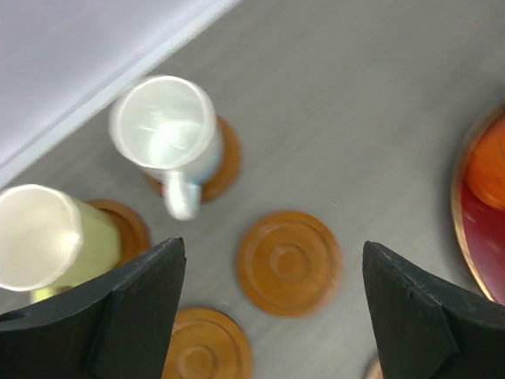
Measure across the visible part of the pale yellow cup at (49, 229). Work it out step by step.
Real size: about 7.7 cm
Endpoints: (25, 291), (64, 194)
Size in the image = sqrt((64 - 25)^2 + (291 - 194)^2) = 105 px
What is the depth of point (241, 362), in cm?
37.1
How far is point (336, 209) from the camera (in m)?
0.413
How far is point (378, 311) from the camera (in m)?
0.124
